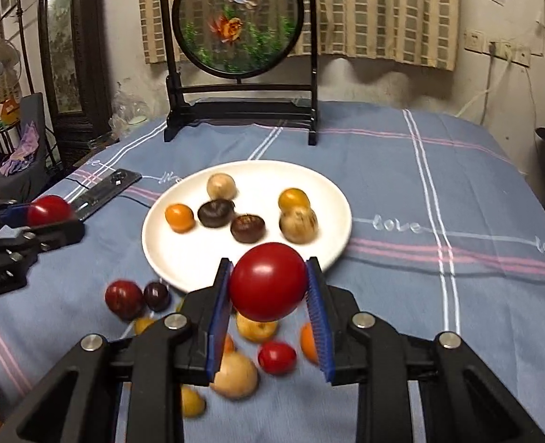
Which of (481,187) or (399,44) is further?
(399,44)

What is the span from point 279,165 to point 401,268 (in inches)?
9.29

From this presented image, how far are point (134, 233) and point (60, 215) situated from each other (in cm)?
21.5

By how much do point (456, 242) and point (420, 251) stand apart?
0.183 ft

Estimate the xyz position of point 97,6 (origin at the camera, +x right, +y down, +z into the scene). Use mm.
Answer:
(-996, -1173, 1066)

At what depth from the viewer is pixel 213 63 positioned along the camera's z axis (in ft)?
1.89

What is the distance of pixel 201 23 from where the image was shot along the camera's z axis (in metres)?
0.52

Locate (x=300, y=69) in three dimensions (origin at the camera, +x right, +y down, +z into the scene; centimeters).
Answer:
(12.0, -63.3, 109.3)

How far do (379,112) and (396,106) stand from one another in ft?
1.83

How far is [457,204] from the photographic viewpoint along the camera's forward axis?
36.6cm

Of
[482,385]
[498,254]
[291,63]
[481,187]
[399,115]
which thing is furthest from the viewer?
[291,63]

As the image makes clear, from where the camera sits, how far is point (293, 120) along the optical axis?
0.68 metres

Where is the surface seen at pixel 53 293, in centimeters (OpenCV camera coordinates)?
(-27.9, 10.1, 28.8)

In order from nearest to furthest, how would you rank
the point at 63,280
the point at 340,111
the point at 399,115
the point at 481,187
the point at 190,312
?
the point at 190,312, the point at 63,280, the point at 481,187, the point at 399,115, the point at 340,111

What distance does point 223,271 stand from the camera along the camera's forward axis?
0.363 ft

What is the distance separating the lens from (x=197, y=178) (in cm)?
42.7

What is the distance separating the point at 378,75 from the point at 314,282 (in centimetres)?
119.9

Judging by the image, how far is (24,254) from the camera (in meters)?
0.12

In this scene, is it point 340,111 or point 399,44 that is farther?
point 399,44

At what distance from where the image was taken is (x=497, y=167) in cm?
43.4

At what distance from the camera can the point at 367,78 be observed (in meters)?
1.06

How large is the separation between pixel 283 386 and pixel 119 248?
0.897ft

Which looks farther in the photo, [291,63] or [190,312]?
[291,63]
